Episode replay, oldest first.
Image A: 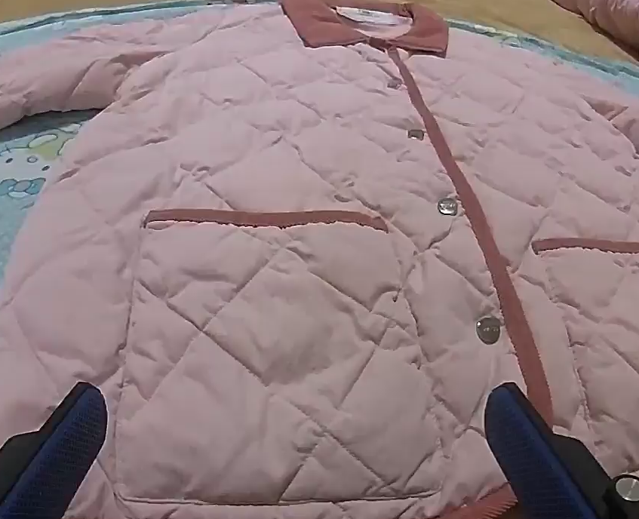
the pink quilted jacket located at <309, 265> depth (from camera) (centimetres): 24.3
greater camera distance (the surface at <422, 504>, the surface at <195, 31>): surface at <195, 31>
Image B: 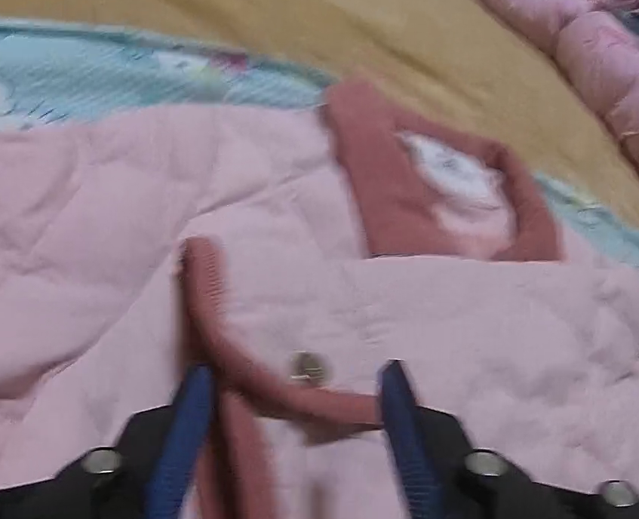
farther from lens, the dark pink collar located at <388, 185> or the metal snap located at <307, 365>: dark pink collar
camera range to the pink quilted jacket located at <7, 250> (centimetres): 16.0
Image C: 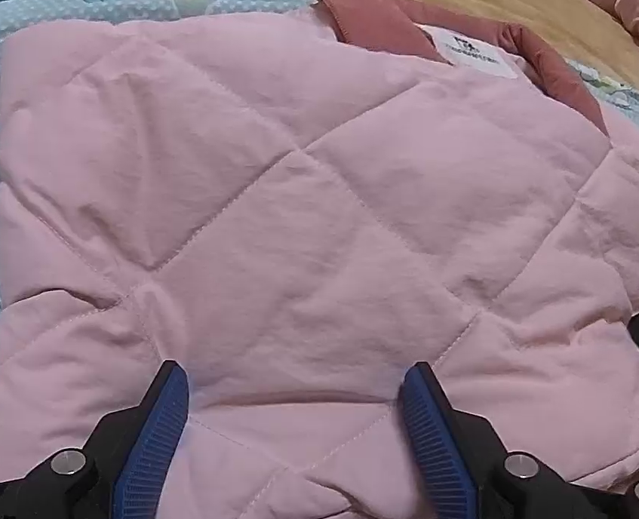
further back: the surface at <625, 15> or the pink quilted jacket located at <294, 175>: surface at <625, 15>
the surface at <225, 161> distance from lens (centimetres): 12.5
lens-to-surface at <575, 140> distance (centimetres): 17.1
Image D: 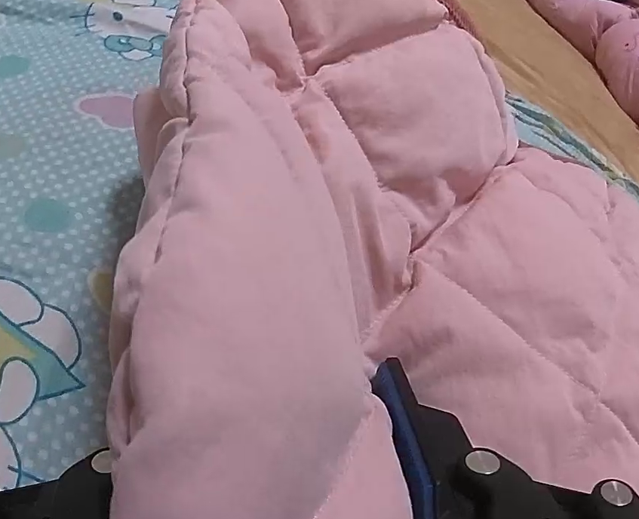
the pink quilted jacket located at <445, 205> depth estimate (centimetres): 14.5
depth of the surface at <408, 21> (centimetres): 13.7
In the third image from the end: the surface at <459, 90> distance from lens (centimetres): 55.8
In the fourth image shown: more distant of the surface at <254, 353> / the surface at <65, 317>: surface at <65, 317>
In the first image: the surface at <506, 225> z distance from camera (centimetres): 29.7
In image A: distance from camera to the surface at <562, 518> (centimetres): 6.8
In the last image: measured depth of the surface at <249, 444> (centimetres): 6.4
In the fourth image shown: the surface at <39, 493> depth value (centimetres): 6.5
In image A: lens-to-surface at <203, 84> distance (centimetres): 39.4
